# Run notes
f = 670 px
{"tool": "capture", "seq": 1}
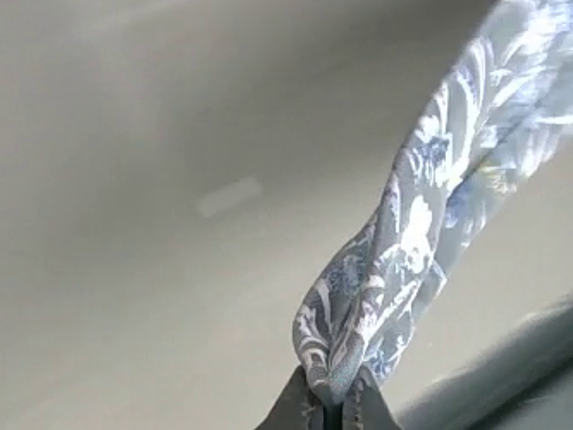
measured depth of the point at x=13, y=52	202 mm
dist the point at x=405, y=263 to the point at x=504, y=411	212 mm
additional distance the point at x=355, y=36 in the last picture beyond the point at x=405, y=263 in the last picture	112 mm
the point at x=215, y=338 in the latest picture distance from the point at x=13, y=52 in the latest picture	111 mm
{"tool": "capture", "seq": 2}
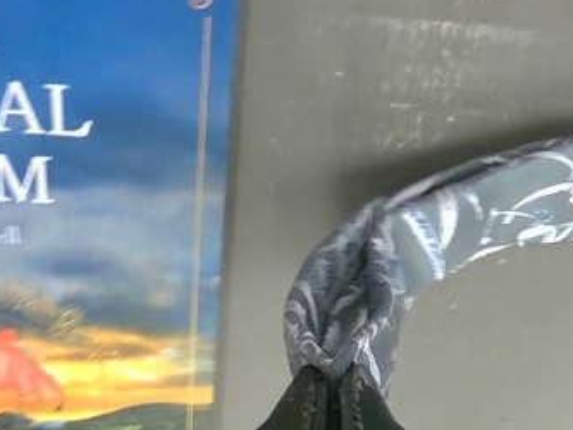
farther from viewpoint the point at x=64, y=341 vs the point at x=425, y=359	the point at x=425, y=359
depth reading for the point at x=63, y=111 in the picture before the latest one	209 mm
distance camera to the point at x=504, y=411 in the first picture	311 mm
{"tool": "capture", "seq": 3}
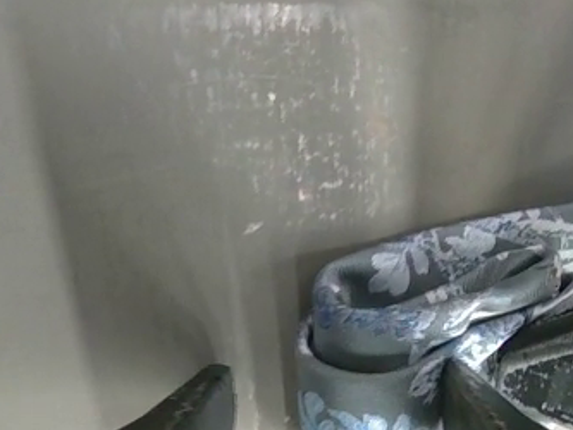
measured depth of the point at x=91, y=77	120 mm
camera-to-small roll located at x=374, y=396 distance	135 mm
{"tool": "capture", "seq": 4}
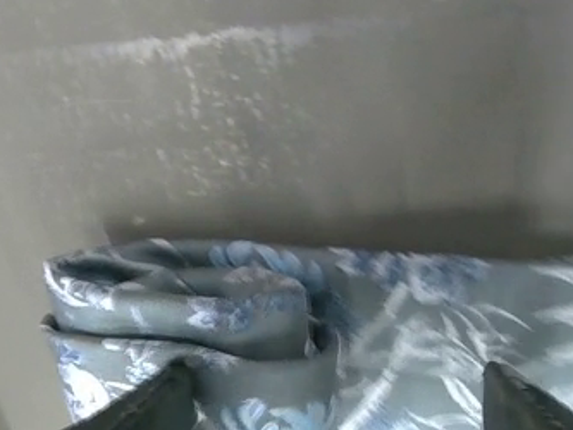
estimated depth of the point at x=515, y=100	132 mm
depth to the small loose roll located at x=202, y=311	136 mm
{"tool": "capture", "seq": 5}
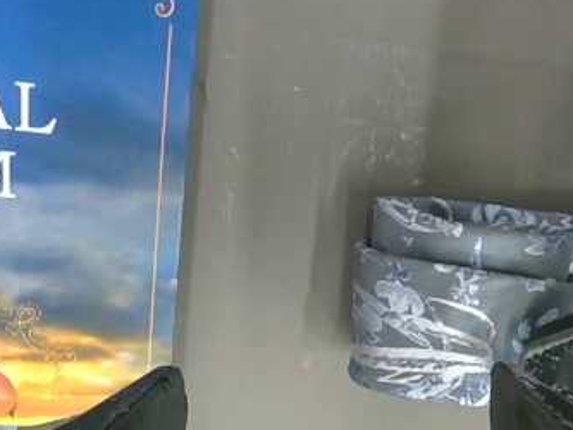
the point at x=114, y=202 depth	202 mm
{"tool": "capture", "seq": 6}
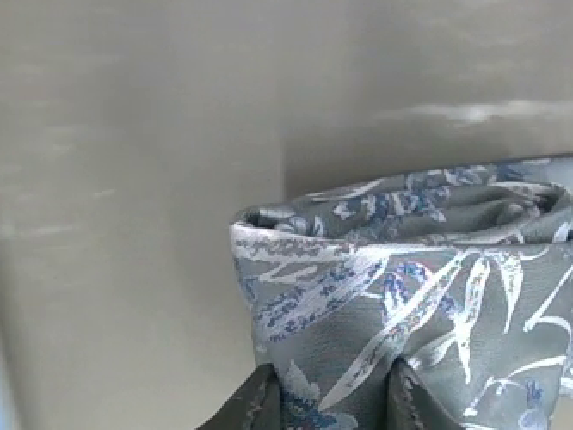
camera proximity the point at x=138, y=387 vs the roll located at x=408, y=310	the roll located at x=408, y=310
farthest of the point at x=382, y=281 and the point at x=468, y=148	the point at x=468, y=148
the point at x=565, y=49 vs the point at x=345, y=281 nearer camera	the point at x=345, y=281
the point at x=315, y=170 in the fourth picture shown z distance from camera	152 mm
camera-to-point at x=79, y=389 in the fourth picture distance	154 mm
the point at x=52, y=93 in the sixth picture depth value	161 mm
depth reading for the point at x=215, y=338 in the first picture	240 mm
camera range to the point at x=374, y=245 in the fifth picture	213 mm
